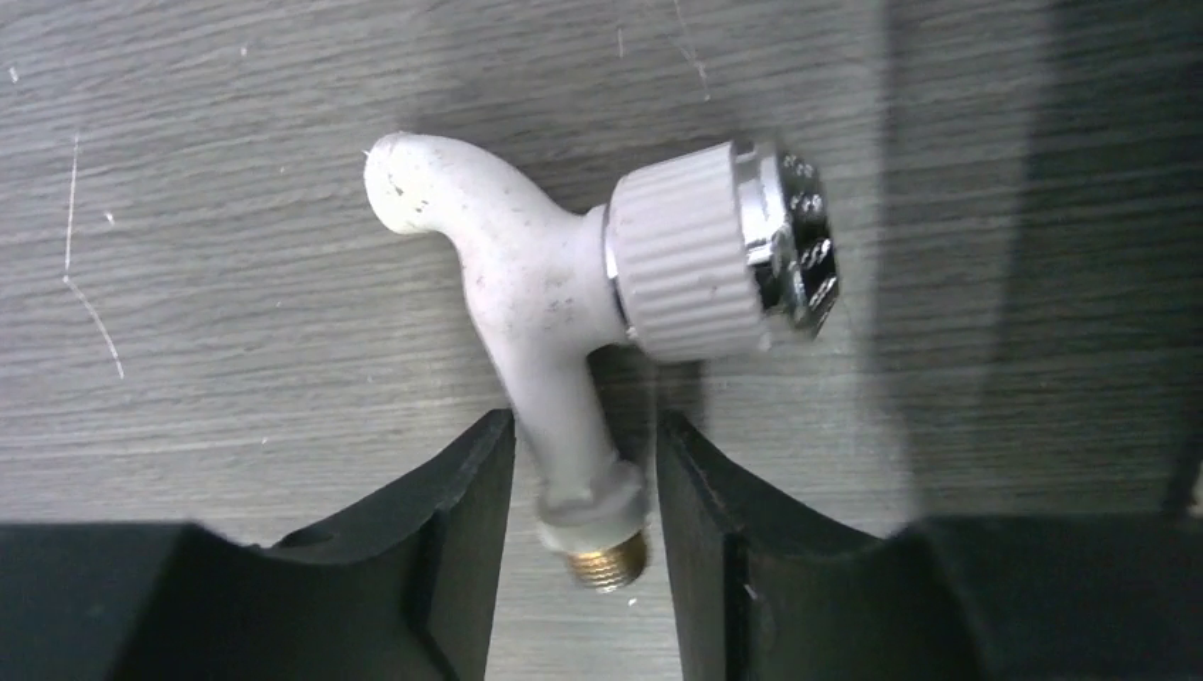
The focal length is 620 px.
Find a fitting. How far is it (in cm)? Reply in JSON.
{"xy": [661, 273], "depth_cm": 10.4}
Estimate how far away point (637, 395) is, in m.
0.148
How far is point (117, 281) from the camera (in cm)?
15.5
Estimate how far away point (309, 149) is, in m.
0.136
